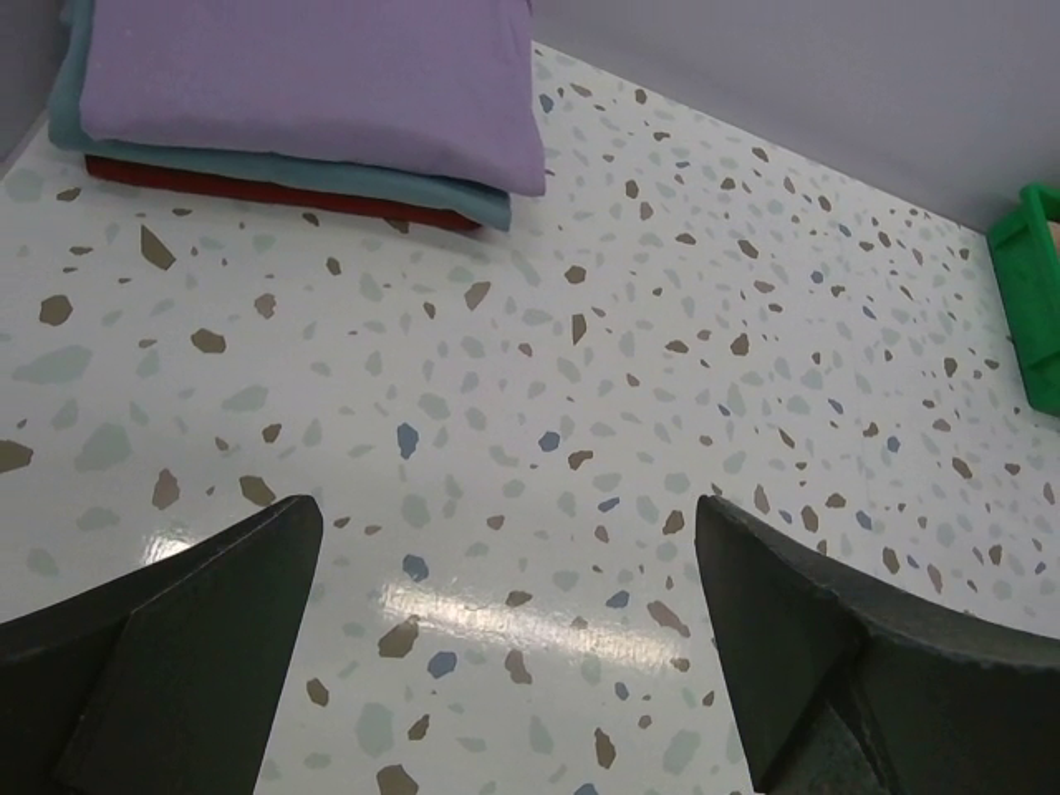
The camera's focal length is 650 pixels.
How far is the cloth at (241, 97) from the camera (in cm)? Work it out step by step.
Real size ≈ 25.5 cm
Endpoints: (83, 97), (532, 97)
Size in the image = 532 − 83 = 449 px
Depth = focal length × real size / size in the image = 650 × 25.5 / 449 = 36.9 cm
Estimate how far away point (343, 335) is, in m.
0.389
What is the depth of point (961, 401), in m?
0.562
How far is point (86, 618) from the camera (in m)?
0.080
